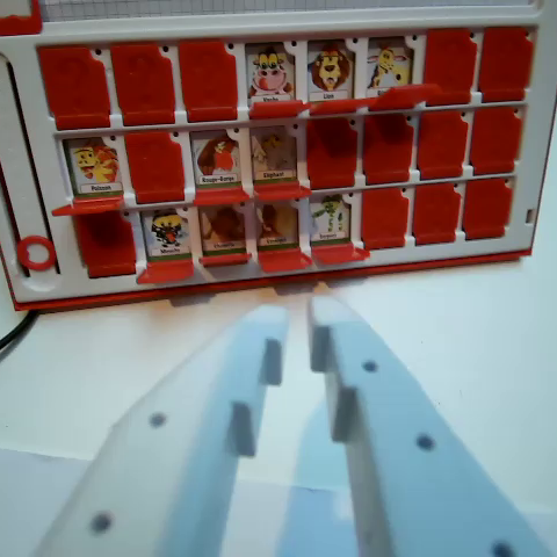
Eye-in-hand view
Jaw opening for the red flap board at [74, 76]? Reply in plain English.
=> My estimate is 3 cm.
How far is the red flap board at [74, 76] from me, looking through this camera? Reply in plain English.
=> Roughly 19 cm.
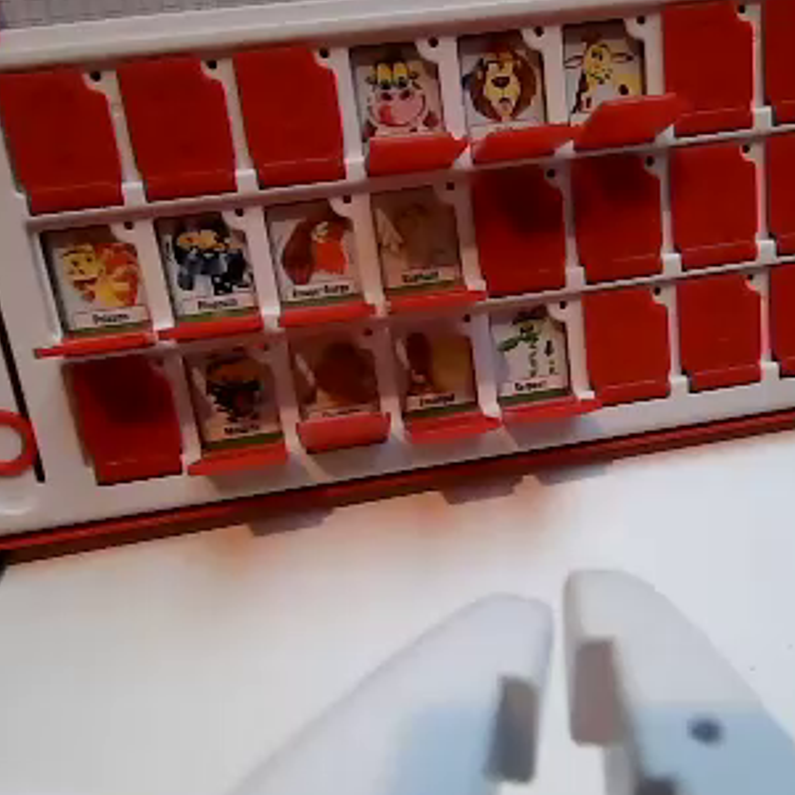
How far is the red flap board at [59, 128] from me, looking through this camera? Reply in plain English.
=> Roughly 25 cm.
